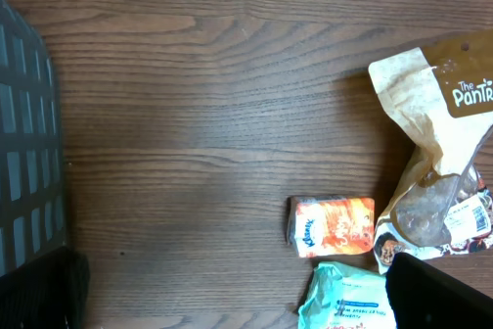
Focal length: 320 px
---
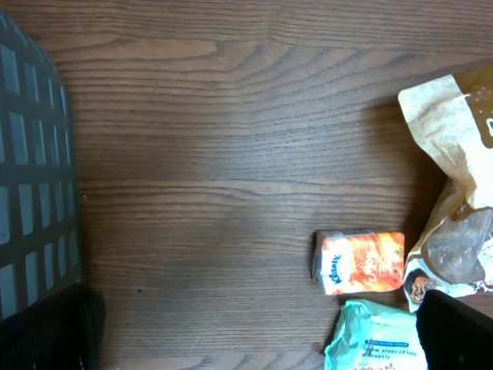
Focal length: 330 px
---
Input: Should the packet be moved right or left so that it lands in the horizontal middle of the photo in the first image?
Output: left
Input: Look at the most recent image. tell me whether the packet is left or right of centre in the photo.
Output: right
